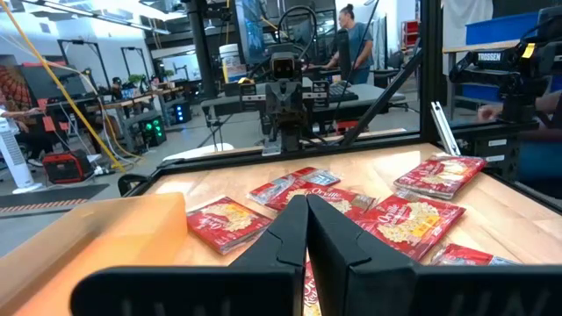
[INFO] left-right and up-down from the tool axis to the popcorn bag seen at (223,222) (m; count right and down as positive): -0.110, 0.200
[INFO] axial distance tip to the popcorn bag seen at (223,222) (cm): 30.9
